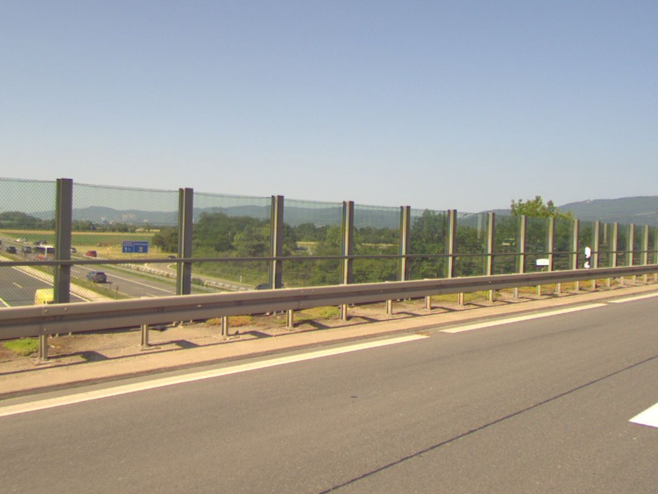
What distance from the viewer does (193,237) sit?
9.07 metres

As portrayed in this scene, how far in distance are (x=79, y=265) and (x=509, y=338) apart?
21.1 ft

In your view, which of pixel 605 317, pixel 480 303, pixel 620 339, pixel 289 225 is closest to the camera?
pixel 620 339

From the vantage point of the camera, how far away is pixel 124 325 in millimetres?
6802

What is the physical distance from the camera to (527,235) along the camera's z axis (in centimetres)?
1811

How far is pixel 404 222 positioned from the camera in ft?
44.8

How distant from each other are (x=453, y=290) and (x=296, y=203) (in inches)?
143

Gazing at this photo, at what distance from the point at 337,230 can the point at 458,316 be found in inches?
106

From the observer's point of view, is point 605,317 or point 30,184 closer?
point 30,184

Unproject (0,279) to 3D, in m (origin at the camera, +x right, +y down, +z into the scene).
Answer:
(-4.00, 0.39, 6.91)

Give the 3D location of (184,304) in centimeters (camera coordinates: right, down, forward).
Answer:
(-181, 69, 744)

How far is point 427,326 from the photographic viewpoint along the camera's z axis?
35.3ft

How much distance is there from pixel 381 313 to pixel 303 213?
7.52 ft

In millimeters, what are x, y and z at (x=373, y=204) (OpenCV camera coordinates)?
(890, -850, 12826)

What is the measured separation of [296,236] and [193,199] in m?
2.44

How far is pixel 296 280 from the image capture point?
1101 cm

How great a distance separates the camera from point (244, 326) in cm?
919

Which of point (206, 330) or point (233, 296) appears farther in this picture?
point (206, 330)

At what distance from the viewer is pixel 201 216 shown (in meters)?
9.31

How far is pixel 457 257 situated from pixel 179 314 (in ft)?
30.5

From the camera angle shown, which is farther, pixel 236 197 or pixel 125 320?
pixel 236 197

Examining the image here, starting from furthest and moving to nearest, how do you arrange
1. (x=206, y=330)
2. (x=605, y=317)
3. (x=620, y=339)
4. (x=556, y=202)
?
(x=556, y=202) → (x=605, y=317) → (x=620, y=339) → (x=206, y=330)

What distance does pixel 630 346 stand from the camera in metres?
9.29
